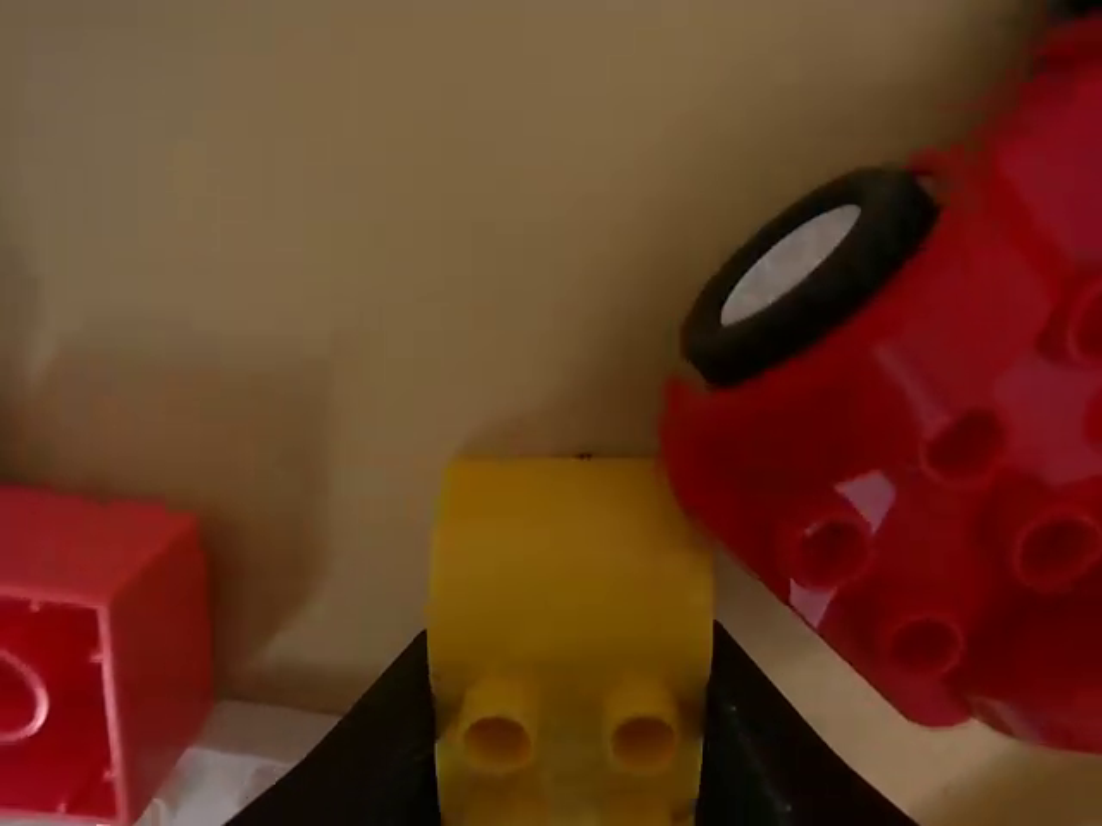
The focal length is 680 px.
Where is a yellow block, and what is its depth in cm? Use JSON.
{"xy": [569, 575], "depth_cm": 7.2}
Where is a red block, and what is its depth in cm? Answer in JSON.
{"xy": [147, 654], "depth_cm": 7.9}
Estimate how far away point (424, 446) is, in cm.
8.9
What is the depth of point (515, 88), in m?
0.076
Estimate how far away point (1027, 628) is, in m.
0.061
